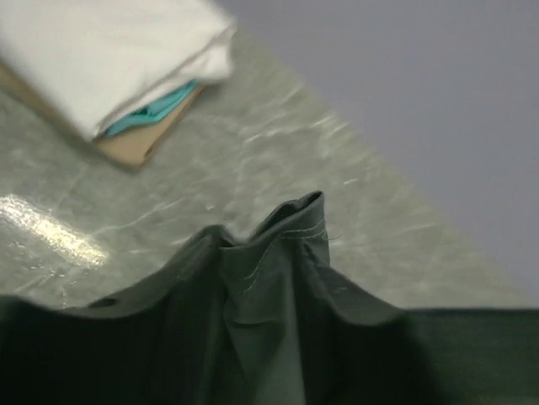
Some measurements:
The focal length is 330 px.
[INFO] the cloth at (98,59) horizontal offset from tool tip: 161 mm to the left
[INFO] range to the cloth at (98,59): 315 mm
